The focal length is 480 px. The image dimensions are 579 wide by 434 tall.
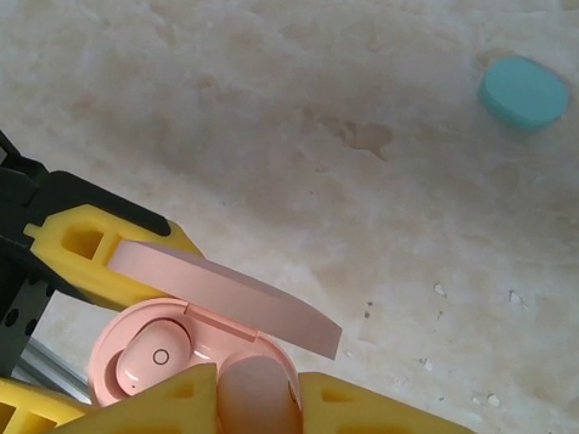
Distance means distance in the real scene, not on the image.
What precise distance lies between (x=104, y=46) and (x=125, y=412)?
1.431 feet

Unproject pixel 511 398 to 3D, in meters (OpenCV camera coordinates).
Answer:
(0.152, 0.124, 0.337)

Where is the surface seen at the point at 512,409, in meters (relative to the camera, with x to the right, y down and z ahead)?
(0.152, 0.131, 0.335)

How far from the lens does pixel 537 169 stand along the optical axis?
1.200 feet

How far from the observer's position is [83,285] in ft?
0.470

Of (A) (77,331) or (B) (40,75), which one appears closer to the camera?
(A) (77,331)

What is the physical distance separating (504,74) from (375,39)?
106 mm

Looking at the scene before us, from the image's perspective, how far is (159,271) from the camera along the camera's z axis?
10.3cm

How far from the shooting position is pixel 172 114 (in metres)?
0.412

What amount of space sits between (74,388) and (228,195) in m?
0.200

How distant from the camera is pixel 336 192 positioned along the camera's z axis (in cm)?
38.1

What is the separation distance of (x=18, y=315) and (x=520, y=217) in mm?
332

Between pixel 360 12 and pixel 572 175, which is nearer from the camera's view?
pixel 572 175

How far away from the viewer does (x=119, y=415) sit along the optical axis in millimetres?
71

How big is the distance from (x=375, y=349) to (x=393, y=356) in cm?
1.4

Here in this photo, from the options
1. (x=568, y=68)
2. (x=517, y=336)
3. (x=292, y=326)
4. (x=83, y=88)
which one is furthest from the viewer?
(x=83, y=88)

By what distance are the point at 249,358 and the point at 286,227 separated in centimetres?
29.4

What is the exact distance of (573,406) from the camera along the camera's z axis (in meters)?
0.332

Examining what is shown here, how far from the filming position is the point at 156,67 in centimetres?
42.3

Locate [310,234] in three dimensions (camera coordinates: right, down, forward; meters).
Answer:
(0.016, 0.013, 0.376)

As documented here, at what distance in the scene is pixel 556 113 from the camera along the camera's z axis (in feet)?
1.141

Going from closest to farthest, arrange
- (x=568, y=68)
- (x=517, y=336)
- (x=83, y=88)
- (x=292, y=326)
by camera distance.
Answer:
(x=292, y=326) < (x=517, y=336) < (x=568, y=68) < (x=83, y=88)
